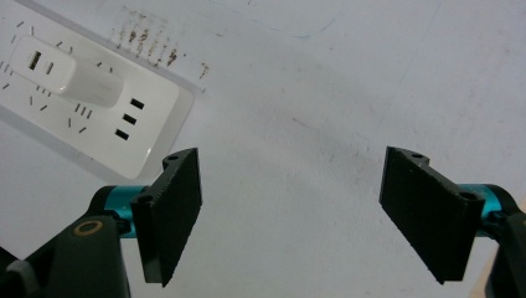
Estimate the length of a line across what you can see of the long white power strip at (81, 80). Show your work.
Actual size ≈ 8.4 cm
Endpoints: (54, 134), (100, 46)
Size in the image = √((100 − 54)² + (134 − 46)²) = 99 px
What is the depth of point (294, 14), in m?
0.237
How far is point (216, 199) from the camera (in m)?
0.238
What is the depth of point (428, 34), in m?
0.223
